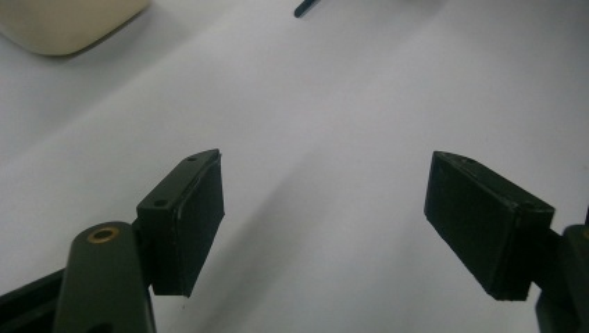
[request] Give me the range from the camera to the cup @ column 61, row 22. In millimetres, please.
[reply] About 143 mm.
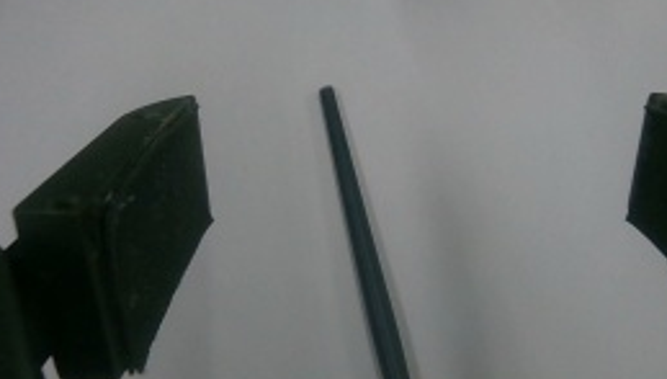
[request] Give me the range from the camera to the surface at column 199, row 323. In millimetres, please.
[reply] About 182 mm.
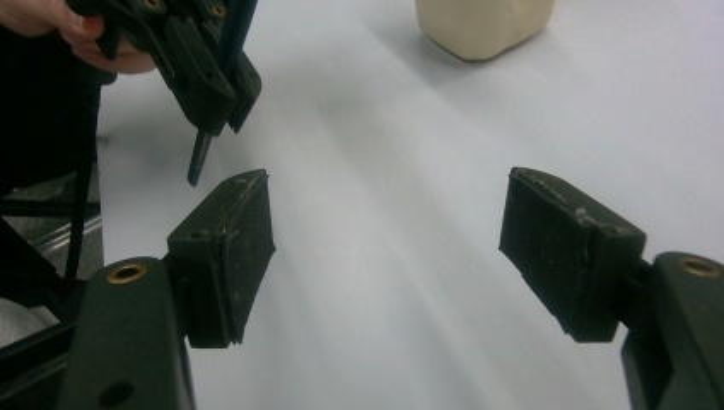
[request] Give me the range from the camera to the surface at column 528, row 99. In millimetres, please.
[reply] About 243 mm.
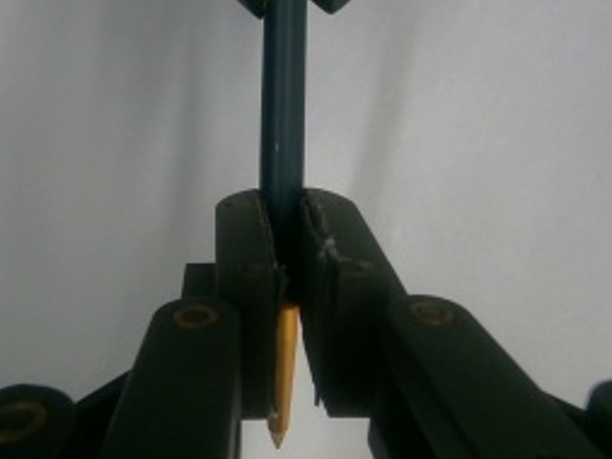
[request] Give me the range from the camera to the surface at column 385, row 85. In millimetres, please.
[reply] About 162 mm.
